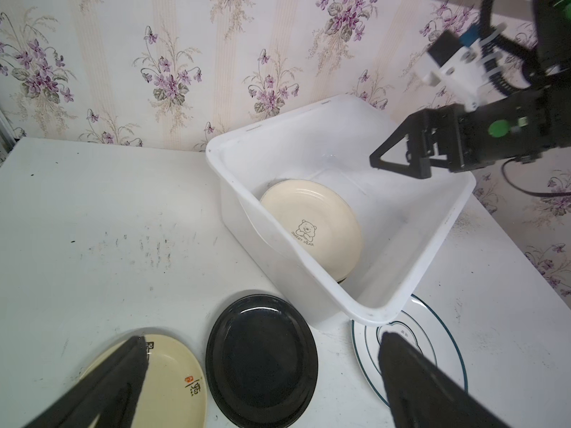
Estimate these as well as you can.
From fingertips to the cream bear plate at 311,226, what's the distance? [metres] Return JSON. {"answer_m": 0.386}
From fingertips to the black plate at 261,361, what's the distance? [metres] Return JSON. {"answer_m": 0.269}
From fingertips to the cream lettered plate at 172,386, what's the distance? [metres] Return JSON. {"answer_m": 0.271}
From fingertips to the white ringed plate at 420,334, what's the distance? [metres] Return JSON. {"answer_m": 0.425}
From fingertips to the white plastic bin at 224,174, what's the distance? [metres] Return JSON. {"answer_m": 0.252}
